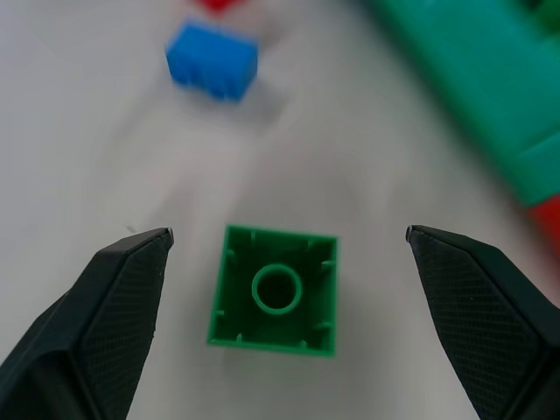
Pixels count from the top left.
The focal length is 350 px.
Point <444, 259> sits eight centimetres from the camera.
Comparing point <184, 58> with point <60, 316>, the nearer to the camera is point <60, 316>.
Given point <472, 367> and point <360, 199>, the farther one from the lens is point <360, 199>.
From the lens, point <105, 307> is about six centimetres away.
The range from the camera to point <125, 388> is seven centimetres.
